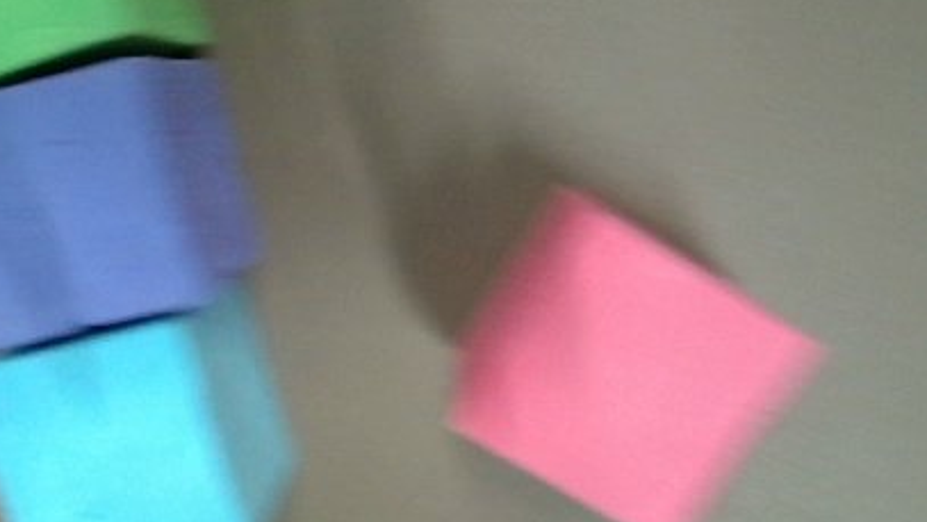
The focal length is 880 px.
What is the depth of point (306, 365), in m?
0.27
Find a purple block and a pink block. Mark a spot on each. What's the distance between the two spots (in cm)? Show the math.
Purple block: pixel (85, 199), depth ≈ 20.1 cm
Pink block: pixel (625, 377), depth ≈ 20.1 cm
Gap in the image plane ≈ 13.0 cm
Depth gap = 20.1 − 20.1 = 0.0 cm
Straight-line distance = √(gap in the image plane² + depth gap²) = √(13.0² + 0.0²) = 13.0 cm
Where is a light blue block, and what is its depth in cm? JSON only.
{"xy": [135, 450], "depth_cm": 20.8}
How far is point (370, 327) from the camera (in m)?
0.27
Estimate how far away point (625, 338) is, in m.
0.20
